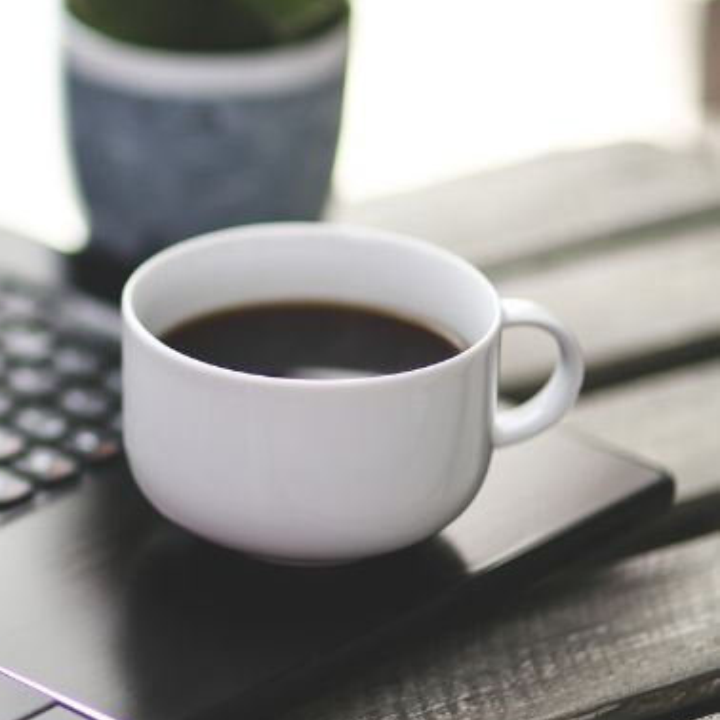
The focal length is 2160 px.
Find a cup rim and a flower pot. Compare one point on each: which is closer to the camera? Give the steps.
Cup rim: at (300, 229), depth ≈ 58.2 cm
Flower pot: at (199, 138), depth ≈ 73.0 cm
Compare the depths: 58.2 < 73.0
Closer: cup rim
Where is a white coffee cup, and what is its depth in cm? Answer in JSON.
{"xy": [320, 425], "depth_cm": 51.2}
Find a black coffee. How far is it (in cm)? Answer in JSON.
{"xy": [313, 340], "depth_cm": 57.1}
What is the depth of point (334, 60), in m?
0.738
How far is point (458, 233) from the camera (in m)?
0.809
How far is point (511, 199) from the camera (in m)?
0.833
